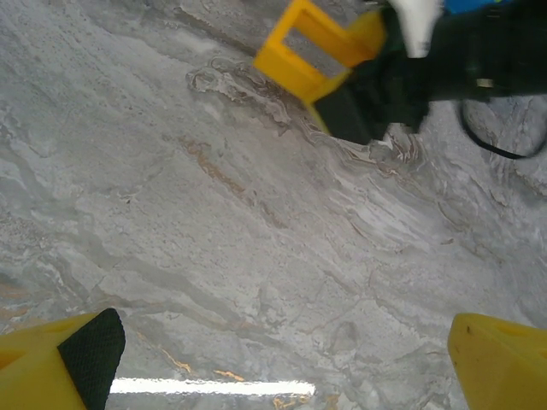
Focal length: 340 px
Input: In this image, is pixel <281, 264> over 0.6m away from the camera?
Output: No.
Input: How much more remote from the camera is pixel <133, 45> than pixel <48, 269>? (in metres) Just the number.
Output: 0.041
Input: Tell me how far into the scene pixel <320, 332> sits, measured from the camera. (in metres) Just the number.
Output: 0.322
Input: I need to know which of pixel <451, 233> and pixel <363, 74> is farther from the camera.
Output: pixel <451, 233>
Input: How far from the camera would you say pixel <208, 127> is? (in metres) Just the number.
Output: 0.298
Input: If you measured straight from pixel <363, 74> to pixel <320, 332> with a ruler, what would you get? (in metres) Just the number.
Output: 0.233
